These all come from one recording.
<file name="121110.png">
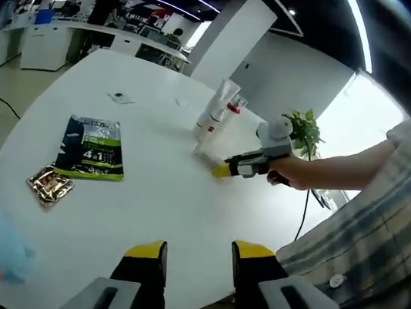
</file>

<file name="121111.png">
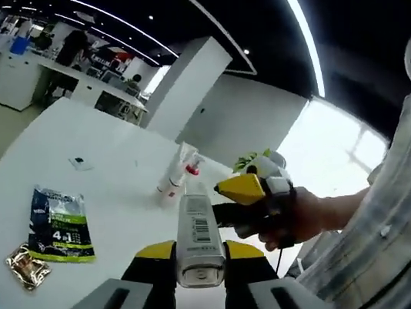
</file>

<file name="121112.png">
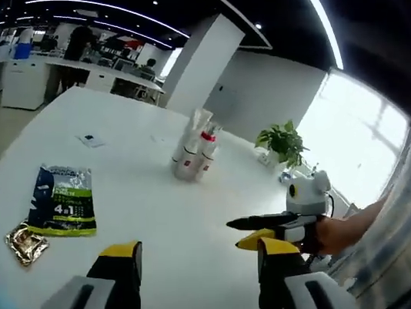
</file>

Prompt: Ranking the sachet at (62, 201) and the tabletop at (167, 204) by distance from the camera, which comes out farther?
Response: tabletop

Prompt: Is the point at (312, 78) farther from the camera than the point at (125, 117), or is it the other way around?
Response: point at (312, 78)

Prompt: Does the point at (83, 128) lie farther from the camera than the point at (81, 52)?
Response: no

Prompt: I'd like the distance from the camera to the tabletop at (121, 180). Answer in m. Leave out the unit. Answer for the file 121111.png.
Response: 0.41

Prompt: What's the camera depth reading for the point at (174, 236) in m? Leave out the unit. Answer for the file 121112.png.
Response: 0.25

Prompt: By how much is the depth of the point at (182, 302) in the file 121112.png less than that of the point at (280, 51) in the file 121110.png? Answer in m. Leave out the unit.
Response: 2.49

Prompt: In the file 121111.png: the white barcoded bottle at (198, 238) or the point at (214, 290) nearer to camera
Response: white barcoded bottle at (198, 238)

